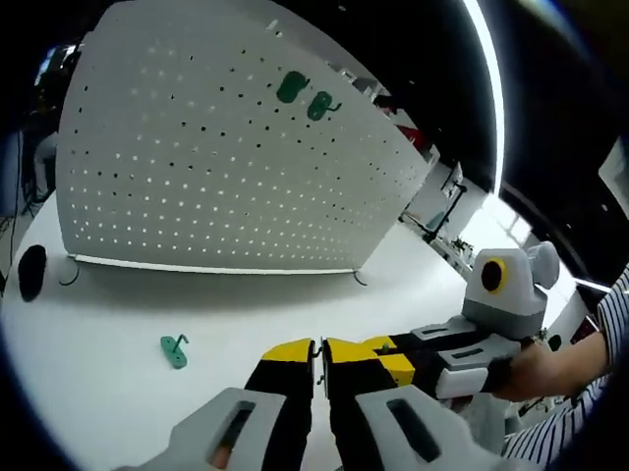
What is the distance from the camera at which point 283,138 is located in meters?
0.252

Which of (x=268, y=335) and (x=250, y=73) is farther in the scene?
(x=268, y=335)

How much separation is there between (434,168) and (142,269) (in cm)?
563.4

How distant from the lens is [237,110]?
0.646 ft

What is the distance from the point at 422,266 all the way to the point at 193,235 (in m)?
1.125

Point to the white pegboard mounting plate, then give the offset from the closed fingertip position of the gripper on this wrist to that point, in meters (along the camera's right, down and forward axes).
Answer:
[226, 167], offset (-0.113, -0.147, 0.115)

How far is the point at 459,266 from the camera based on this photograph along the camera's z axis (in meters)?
2.812

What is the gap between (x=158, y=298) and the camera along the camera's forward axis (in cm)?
23.4

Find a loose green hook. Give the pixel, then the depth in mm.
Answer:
[175, 350], 186 mm

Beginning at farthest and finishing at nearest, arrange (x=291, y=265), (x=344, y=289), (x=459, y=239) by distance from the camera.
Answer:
1. (x=459, y=239)
2. (x=344, y=289)
3. (x=291, y=265)

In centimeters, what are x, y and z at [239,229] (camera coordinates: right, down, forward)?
(-12.1, -2.0, 31.3)

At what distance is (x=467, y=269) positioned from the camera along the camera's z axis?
2.558 meters

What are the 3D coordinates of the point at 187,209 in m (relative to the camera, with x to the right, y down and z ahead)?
(-0.177, -0.044, 0.244)

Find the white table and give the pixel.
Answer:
(118, 313)

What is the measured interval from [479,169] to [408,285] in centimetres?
491.3

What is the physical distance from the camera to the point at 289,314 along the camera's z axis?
35.6 cm

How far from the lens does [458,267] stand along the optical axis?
2.845m

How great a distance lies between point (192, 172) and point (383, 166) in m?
0.339

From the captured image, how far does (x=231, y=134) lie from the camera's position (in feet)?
0.702

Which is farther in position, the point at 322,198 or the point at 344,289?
the point at 344,289
